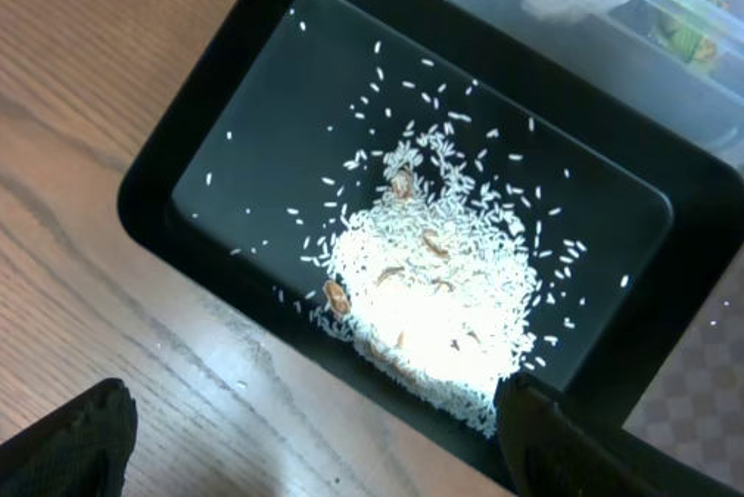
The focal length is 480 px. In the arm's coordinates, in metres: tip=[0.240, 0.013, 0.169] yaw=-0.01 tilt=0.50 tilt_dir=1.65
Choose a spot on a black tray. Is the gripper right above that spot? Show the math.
Black tray: pixel (606, 373)
Going straight down, the gripper lands at: (322, 305)
Gap right in the picture: about 0.151 m
Gap up in the picture: about -0.032 m
Picture right, in the arm's axes = (cos(yaw), sin(yaw)) = (cos(-0.01), sin(-0.01)) = (1.000, -0.010)
Picture up, in the arm's axes = (-sin(yaw), cos(yaw)) = (0.010, 1.000)
Move = gap right * picture right + gap up * picture up = 0.151 * (1.000, -0.010) + (-0.032) * (0.010, 1.000) = (0.151, -0.034) m
Target = tip + move = (0.240, 0.013) + (0.151, -0.034) = (0.391, -0.021) m
Distance to move = sqrt(0.151^2 + (-0.034)^2) = 0.155 m
Lined up (within 0.02 m)? 0.155 >= 0.02, so no
